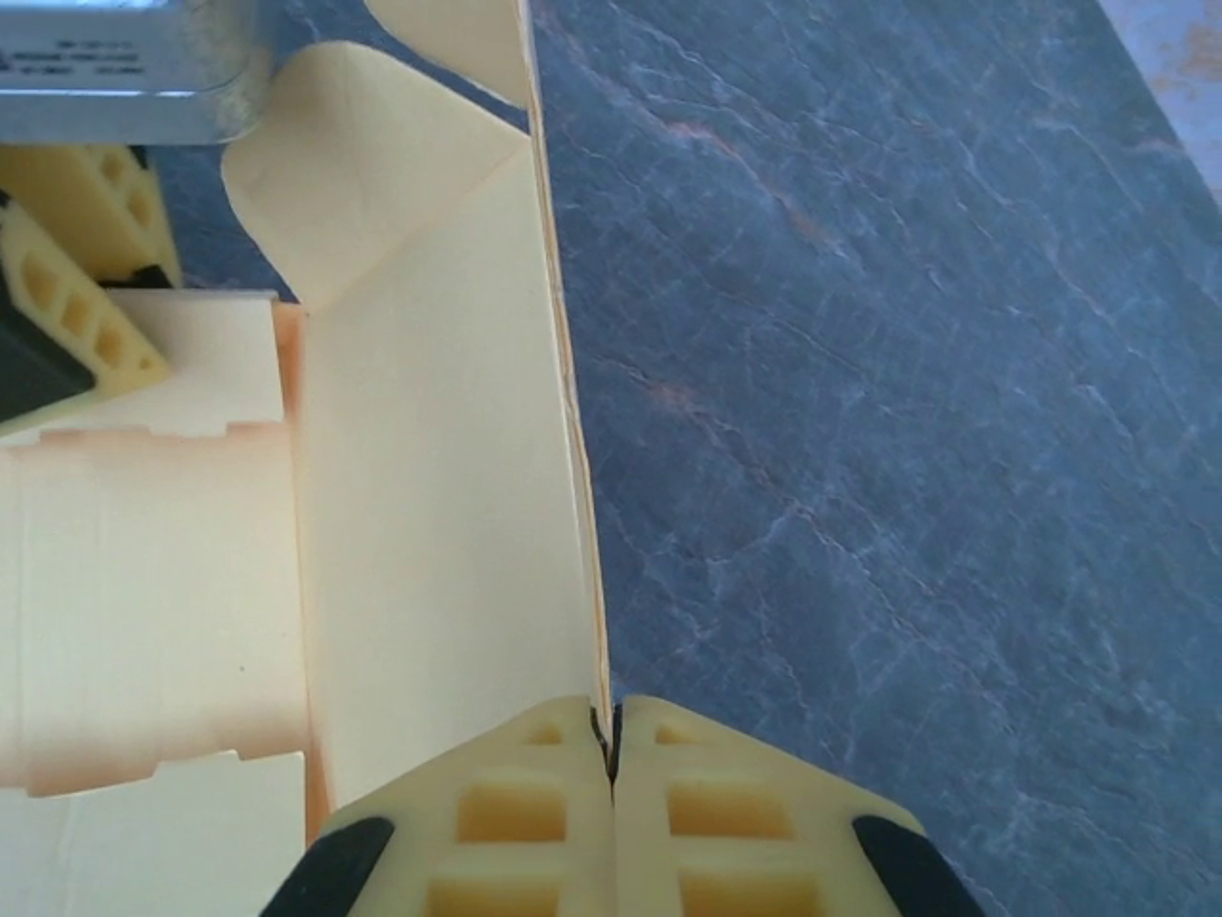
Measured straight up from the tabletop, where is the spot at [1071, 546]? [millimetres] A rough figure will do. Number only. 0
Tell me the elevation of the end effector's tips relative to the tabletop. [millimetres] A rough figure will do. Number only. 154
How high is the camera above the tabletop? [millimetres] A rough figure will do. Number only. 248
